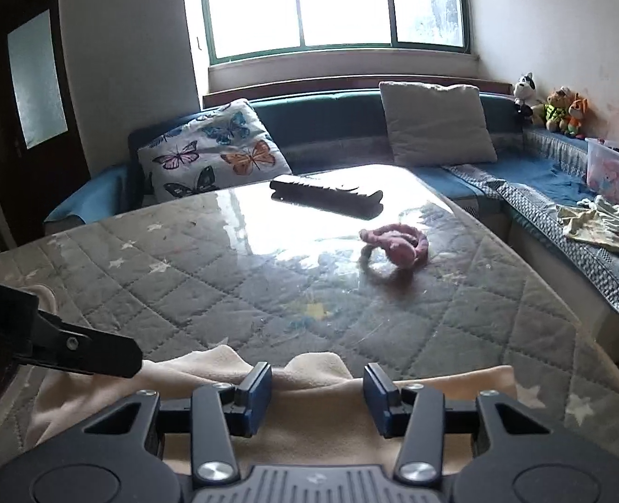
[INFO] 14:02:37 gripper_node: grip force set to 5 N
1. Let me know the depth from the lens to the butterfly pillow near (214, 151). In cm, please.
The estimated depth of the butterfly pillow near (214, 151) from the camera is 146 cm.
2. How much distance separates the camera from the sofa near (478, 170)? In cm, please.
Relative to the camera, the sofa near (478, 170) sits at a depth of 152 cm.
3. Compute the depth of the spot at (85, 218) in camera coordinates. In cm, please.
The spot at (85, 218) has a depth from the camera of 116 cm.
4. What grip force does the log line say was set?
5 N
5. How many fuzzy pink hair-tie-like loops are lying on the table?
There is one fuzzy pink loop on the table.
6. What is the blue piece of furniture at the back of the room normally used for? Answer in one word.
Sitting
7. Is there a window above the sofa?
Yes, there is a window on the wall above the sofa.
